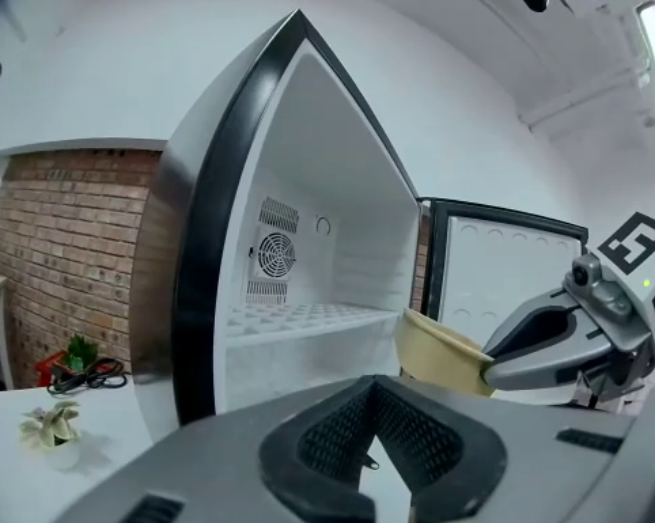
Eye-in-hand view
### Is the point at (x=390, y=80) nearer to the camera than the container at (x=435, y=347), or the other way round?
container at (x=435, y=347)

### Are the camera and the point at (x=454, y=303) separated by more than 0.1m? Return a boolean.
True

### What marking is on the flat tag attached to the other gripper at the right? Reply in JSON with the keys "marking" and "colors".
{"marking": "blocky square fiducial-style pattern", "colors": ["black", "white"]}

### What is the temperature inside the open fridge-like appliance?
The photo doesn't show the temperature inside the appliance, so I can't tell.

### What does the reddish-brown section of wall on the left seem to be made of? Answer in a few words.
Bricks with mortar joints

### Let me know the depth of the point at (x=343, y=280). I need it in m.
0.490

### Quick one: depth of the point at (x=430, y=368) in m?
0.149

